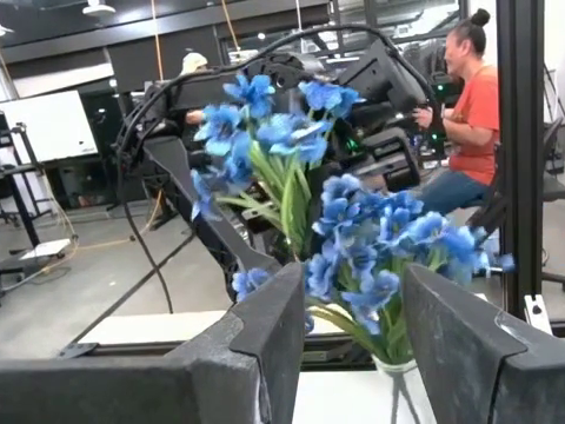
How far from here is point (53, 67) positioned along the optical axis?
494.7 centimetres

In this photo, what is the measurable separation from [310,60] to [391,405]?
0.417 metres

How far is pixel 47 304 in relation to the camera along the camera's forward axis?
3.063m

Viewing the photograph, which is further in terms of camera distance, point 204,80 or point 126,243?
point 126,243

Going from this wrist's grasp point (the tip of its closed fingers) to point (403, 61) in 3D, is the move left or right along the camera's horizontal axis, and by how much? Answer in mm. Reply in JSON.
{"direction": "right", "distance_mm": 97}

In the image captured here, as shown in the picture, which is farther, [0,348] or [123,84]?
[123,84]

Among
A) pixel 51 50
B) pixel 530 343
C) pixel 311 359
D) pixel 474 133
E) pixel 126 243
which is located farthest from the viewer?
pixel 51 50

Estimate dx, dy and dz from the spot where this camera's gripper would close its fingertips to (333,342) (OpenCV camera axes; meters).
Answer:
(0.058, 0.178, 0.467)

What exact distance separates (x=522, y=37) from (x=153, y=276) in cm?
322.0

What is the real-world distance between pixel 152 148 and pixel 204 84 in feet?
0.363

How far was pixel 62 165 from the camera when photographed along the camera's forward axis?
16.880 feet

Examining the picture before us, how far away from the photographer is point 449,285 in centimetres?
8.5

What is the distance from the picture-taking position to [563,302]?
189.6cm

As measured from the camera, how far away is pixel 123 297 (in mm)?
2924

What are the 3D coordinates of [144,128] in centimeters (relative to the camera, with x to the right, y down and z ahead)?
(-17.8, -10.8, 51.4)

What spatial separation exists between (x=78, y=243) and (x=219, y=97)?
14.970 feet

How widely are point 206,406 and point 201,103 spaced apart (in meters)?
0.482

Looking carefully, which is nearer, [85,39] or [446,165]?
[446,165]

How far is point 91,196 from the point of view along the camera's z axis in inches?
206.57

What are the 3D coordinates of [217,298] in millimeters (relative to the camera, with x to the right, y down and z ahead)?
(-443, 597, 2674)

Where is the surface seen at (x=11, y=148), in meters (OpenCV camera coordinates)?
(-2.504, -0.583, 3.764)

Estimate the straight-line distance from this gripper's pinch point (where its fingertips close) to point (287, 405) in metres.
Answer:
0.039

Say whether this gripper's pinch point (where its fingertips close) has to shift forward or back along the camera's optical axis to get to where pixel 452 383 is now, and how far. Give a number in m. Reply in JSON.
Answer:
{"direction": "back", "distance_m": 0.036}

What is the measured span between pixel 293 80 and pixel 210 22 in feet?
15.993

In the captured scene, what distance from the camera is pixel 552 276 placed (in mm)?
2065

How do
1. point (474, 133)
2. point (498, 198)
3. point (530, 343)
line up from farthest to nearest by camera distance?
point (474, 133), point (498, 198), point (530, 343)

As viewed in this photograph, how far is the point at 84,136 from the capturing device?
16.629 ft
